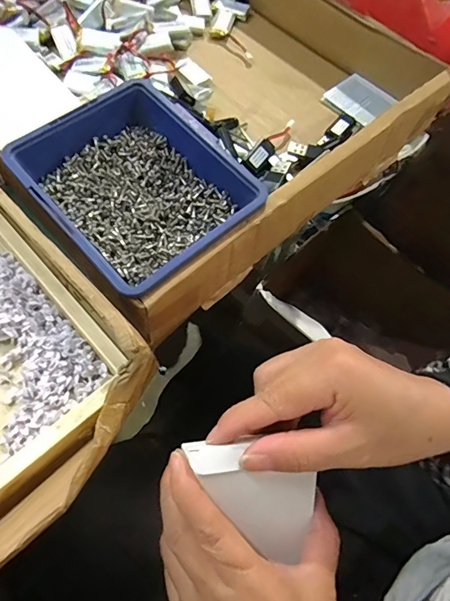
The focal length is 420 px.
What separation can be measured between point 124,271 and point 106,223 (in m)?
0.045

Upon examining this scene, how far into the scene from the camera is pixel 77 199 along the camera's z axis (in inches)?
11.35

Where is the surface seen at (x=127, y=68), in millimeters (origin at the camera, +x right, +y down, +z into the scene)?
(-91, -212, 380)

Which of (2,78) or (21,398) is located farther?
(2,78)

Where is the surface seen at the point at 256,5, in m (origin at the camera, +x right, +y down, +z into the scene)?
(0.032, -0.320, 0.465)

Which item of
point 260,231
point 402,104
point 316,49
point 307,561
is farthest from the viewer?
point 316,49

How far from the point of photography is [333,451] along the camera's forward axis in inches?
8.70

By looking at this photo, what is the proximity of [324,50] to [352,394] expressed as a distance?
384 mm

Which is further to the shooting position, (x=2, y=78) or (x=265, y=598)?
(x=2, y=78)

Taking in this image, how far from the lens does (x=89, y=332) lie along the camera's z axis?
0.256 meters

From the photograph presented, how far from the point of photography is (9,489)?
0.217 metres

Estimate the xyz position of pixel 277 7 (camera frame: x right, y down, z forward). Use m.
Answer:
(0.053, -0.306, 0.449)

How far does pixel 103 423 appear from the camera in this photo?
9.00 inches

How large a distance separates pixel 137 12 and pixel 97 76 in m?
0.092

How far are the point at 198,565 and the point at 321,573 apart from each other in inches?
2.76

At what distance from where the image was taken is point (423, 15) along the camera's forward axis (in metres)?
0.391

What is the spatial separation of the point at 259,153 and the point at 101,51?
7.70 inches

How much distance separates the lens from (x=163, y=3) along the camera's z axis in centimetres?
43.5

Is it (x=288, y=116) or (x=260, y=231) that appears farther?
(x=288, y=116)

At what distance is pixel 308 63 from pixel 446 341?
0.575m

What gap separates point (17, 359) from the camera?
0.843ft

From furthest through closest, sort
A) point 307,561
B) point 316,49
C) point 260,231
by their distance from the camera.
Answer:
point 316,49 → point 260,231 → point 307,561

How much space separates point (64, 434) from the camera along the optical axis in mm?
225
